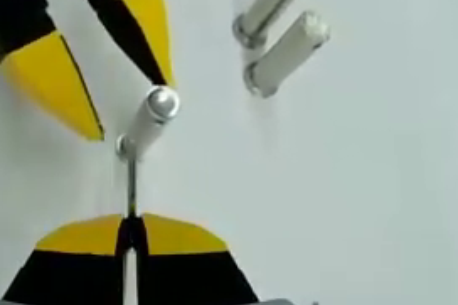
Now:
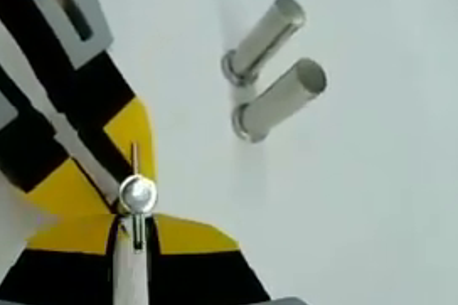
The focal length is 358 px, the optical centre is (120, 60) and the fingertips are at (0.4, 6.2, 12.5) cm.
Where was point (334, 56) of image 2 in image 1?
[336, 23]
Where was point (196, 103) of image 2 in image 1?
[211, 65]
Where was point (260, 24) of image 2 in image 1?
out of view
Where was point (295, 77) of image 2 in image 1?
[300, 28]
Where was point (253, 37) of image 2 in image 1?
[261, 0]
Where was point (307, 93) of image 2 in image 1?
[311, 43]
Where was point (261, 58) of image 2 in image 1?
[269, 19]
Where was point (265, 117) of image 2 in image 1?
[274, 70]
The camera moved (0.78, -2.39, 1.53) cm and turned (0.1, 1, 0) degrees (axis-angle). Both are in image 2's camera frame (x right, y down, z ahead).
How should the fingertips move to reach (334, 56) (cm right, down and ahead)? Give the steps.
Match in image 1: (336, 23)
Lens distortion: too large to triangulate
Estimated depth ~ 24.7 cm
Right of the camera ~ 16.8 cm
Down from the camera ~ -0.3 cm
From the fingertips = (right, down, depth) - fingertips = (16.8, -0.3, 24.7) - (0.4, 6.2, 12.5) = (16.4, -6.5, 12.2) cm
Would closing now pinch that exact spot? no
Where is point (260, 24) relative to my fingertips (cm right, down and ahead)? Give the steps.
Match in image 1: out of view, so can't triangulate
Estimated depth ~ 18.7 cm
Right of the camera ~ 7.7 cm
Down from the camera ~ -2.0 cm
From the fingertips = (right, down, depth) - fingertips = (7.7, -2.0, 18.7) - (0.4, 6.2, 12.5) = (7.3, -8.2, 6.2) cm
Would closing now pinch that exact spot? no
